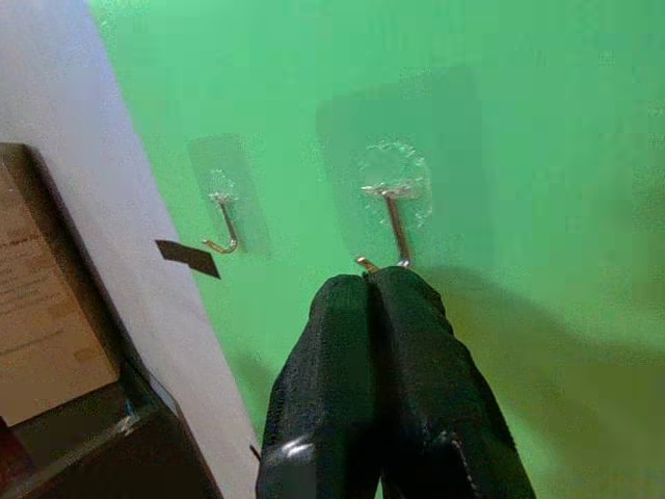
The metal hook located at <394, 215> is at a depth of 117 millimetres.
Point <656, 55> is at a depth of 65 millimetres.
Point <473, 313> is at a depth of 112 millimetres.
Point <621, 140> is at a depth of 72 millimetres.
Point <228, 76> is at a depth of 153 millimetres.
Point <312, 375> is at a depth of 64 millimetres.
